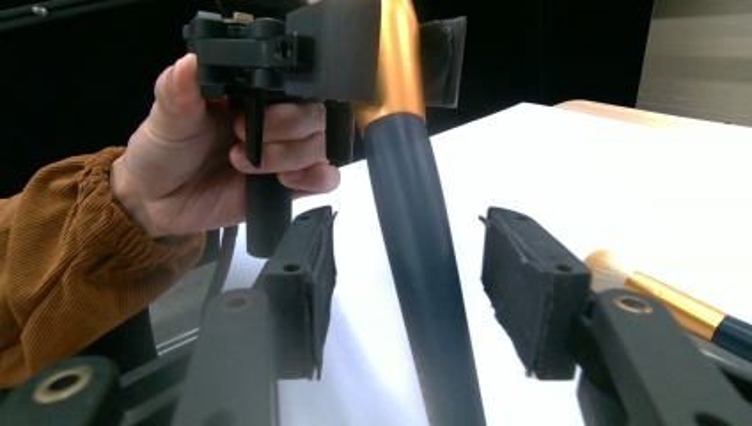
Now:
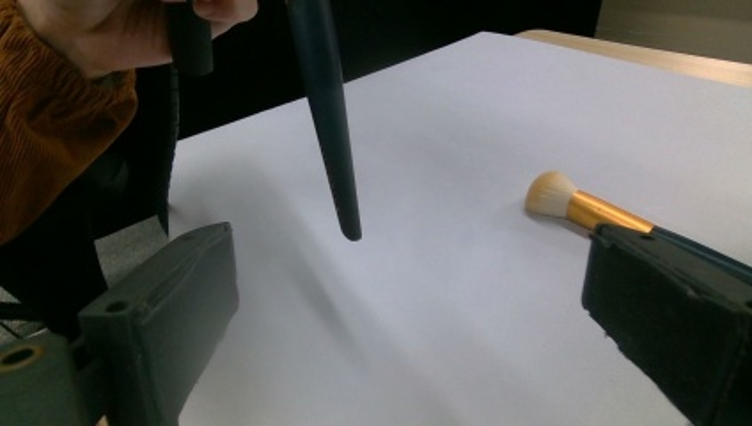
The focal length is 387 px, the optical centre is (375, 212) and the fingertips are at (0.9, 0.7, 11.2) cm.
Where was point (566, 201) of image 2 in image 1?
[623, 282]
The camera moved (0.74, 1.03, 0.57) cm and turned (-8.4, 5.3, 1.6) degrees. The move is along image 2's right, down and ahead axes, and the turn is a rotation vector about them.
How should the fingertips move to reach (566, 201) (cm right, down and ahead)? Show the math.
In image 1: (623, 282)
Lens distortion: small, but the shift is too small to rely on once the turn is undone
Depth by eye ≈ 24.3 cm
Right of the camera = (x − centre x) × depth ÷ focal length = (566 − 375) × 24.3 ÷ 387 = 12.0 cm
Down from the camera = (y − centre y) × depth ÷ focal length = (201 − 212) × 24.3 ÷ 387 = -0.7 cm
Offset = (right, down, depth) − fingertips = (12.0, -0.7, 24.3) − (0.9, 0.7, 11.2) = (11.1, -1.4, 13.1) cm
Between the fingers? no
